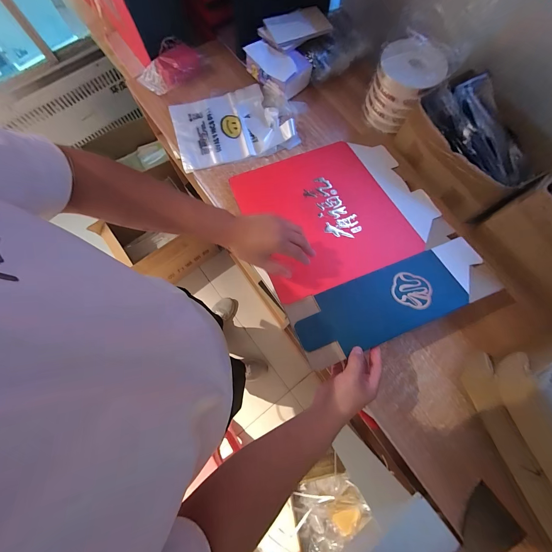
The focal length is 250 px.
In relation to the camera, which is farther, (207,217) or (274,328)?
(274,328)

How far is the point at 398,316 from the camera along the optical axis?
41.7cm

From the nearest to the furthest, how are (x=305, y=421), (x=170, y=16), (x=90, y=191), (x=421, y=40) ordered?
1. (x=90, y=191)
2. (x=305, y=421)
3. (x=421, y=40)
4. (x=170, y=16)

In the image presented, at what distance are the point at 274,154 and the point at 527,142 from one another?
1.911ft

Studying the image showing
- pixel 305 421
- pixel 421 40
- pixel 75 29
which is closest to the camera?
pixel 305 421

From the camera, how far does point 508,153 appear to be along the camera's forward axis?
488mm

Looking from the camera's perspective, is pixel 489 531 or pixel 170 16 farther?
pixel 170 16

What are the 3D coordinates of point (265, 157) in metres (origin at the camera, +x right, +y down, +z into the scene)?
(-0.027, -0.289, 0.599)

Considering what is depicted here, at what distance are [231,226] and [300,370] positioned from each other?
1.034 m

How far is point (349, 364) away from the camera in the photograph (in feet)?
1.162

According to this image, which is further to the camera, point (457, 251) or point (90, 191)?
point (457, 251)

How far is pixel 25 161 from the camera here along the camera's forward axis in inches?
9.32

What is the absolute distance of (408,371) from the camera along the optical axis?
482mm

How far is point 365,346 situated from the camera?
0.398m

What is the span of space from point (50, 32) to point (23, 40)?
13.4 centimetres

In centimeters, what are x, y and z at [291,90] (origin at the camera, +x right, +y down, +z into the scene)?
(4.0, -46.2, 61.5)

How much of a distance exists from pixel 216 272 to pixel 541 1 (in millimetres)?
1287

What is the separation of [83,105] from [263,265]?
1452 mm

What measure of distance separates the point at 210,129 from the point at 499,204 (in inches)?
25.54

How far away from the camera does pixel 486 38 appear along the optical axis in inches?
18.65

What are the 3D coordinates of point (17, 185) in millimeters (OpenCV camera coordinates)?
(-249, -87, 238)

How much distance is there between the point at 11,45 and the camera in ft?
3.131

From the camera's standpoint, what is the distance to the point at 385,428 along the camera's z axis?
0.463m
